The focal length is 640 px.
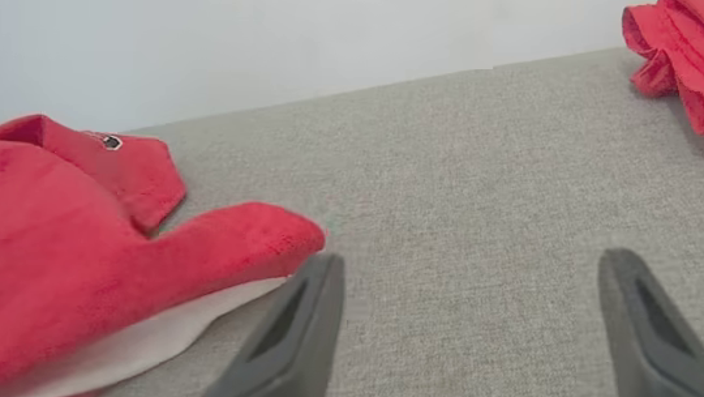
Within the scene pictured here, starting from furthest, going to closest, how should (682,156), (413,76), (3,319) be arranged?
(413,76)
(682,156)
(3,319)

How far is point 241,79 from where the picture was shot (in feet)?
2.108

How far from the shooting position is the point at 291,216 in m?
0.250

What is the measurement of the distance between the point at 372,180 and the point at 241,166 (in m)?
0.087

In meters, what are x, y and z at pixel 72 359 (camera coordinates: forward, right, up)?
(0.227, -0.090, -0.053)

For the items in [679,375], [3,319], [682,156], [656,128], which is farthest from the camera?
[656,128]

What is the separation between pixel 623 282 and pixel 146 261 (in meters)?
0.172

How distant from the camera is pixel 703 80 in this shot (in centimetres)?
26.3

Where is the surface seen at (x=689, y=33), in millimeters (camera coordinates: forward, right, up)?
(307, 173, 87)

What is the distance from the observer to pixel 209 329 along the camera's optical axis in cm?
24.8

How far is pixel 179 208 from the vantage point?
33.3 centimetres

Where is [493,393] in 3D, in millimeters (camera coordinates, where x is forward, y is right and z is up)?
(186, 43, -59)

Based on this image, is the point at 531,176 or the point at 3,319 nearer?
the point at 3,319

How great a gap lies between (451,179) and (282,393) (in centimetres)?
21.8

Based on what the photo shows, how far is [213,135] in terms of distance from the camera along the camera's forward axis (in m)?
0.421

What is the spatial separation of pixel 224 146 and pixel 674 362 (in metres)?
0.344

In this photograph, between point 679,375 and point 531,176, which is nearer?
point 679,375

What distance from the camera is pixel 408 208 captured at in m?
0.279

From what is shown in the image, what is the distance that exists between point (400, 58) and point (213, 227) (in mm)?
403

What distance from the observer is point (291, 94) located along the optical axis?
642 mm

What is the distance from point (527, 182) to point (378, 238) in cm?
7.1

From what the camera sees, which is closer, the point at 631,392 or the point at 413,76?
the point at 631,392

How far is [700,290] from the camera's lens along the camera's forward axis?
0.641 ft
